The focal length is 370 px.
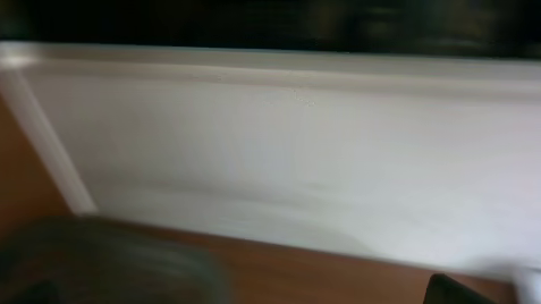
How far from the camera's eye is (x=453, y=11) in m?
0.494

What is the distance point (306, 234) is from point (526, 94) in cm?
41.5

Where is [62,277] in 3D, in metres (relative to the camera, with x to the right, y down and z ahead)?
(-0.296, 0.179, 0.498)

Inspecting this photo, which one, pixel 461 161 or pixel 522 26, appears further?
pixel 461 161

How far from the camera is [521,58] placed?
49.5cm

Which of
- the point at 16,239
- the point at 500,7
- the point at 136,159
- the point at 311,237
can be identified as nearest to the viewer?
the point at 500,7

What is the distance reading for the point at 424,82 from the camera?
499 millimetres

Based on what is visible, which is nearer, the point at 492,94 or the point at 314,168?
the point at 492,94

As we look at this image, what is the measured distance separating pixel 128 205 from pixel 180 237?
12.9cm

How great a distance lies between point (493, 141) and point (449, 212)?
15.2 cm

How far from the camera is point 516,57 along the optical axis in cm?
49.6

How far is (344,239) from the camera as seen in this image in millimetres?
713

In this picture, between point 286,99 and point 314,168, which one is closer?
point 286,99

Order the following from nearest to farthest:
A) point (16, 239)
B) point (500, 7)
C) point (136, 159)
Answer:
1. point (500, 7)
2. point (16, 239)
3. point (136, 159)

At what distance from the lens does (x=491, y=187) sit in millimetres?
586

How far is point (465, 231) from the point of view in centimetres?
65.3

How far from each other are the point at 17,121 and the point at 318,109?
533mm

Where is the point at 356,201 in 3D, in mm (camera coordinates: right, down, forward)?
(148, 86, 645)

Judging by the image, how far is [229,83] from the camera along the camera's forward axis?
1.770 feet

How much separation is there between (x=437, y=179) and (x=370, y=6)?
28.3 cm

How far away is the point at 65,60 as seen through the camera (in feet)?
1.822

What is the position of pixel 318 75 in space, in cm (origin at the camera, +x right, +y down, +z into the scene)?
(6.4, -10.4, 51.5)

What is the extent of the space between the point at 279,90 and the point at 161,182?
306 mm
